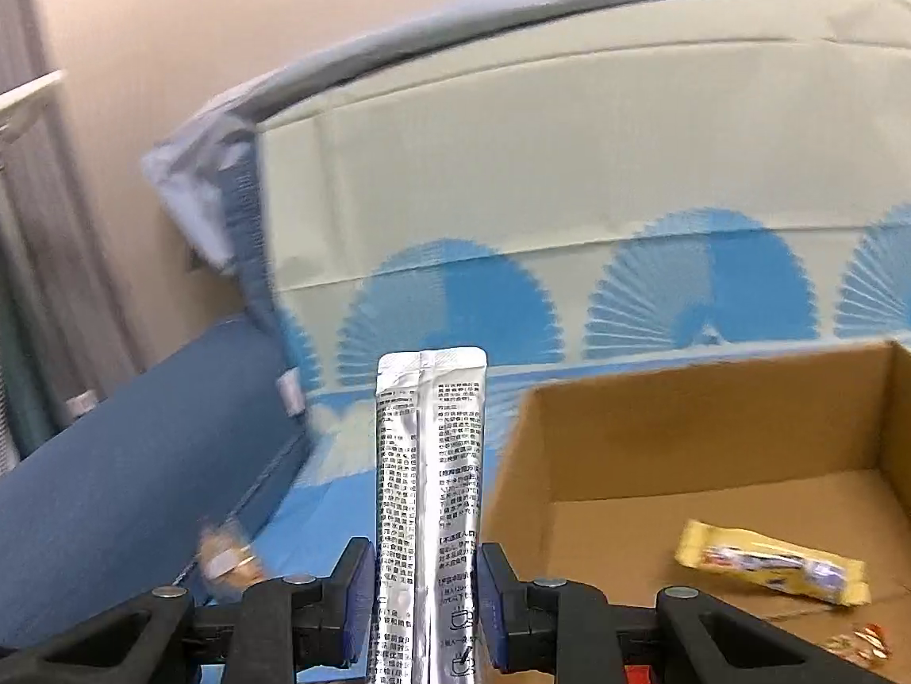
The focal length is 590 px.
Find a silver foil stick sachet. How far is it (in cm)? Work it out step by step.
Position in the image: (428, 519)
Edges: (376, 532), (479, 533)
Size in pixels = sqrt((479 - 376)^2 + (533 - 532)^2) = 103 px
Physical size ≈ 2.2 cm
Distance from the camera = focal length * physical size / size in pixels = 590 * 2.2 / 103 = 12.6 cm
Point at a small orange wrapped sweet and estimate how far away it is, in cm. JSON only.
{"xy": [861, 642], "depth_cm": 24.6}
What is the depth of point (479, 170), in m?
0.62
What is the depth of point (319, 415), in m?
0.74
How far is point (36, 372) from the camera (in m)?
0.83
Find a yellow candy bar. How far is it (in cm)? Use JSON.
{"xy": [774, 566], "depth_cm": 28.3}
